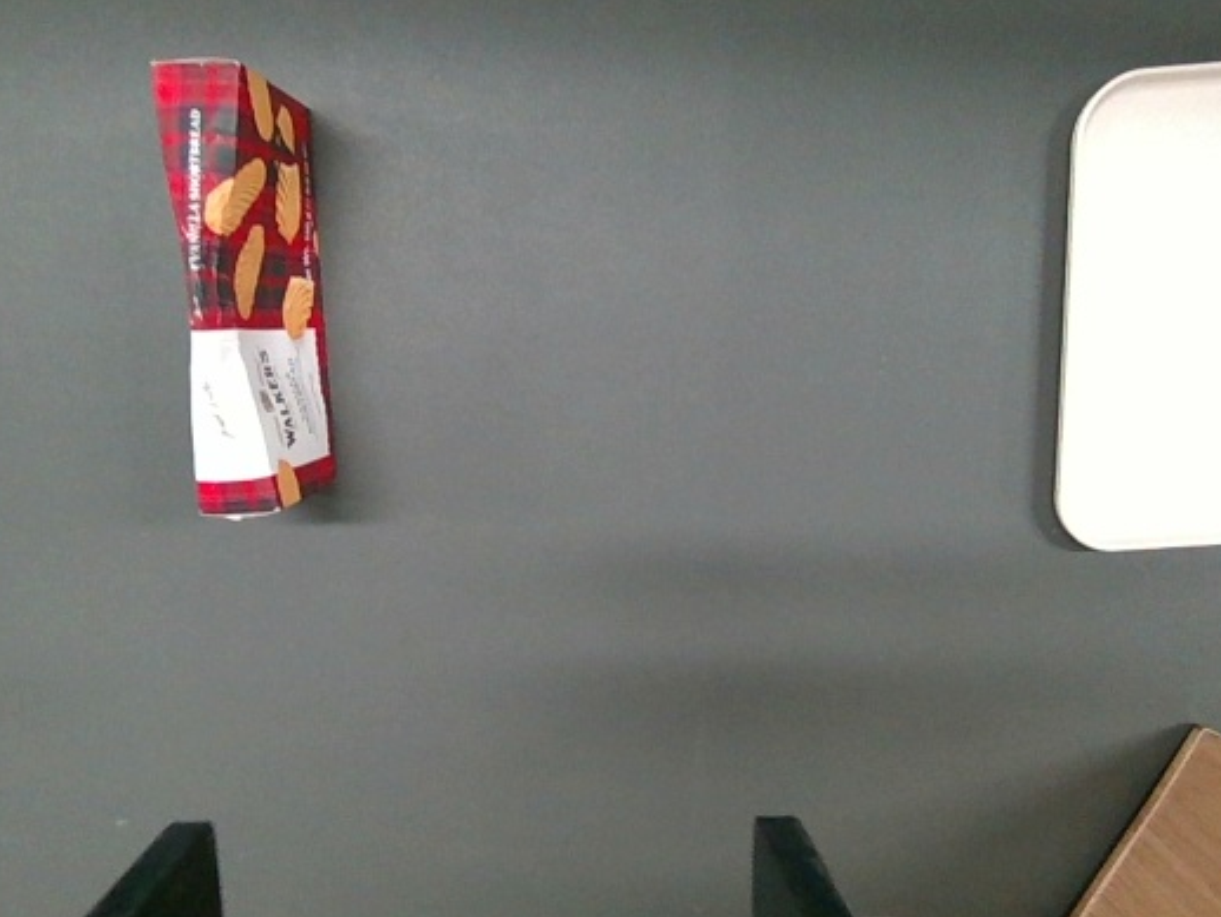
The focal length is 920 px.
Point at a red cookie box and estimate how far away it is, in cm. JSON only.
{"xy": [251, 288], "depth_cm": 45.9}
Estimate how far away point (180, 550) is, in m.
0.56
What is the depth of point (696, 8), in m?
0.49
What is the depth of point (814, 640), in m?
0.56
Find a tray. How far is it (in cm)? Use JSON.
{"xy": [1189, 302], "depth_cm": 51.2}
